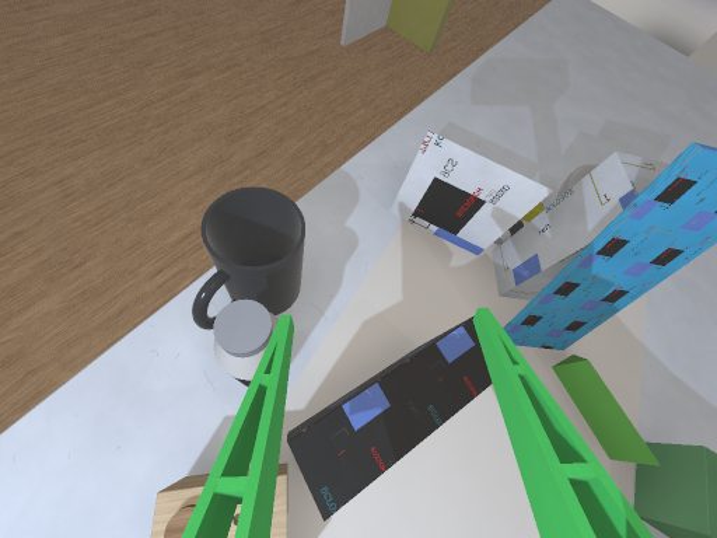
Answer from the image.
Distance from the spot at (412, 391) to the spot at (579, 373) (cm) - 23.1 centimeters
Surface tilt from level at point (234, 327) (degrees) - 0 degrees
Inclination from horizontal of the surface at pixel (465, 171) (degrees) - 90 degrees
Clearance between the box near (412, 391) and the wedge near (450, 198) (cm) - 14.5 centimeters
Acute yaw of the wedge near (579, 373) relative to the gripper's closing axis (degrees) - 68 degrees
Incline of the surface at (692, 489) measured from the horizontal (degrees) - 90 degrees
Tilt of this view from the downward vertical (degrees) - 29 degrees
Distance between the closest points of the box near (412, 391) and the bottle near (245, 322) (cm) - 4.0 centimeters
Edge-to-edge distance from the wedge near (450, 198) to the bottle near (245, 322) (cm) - 20.7 centimeters
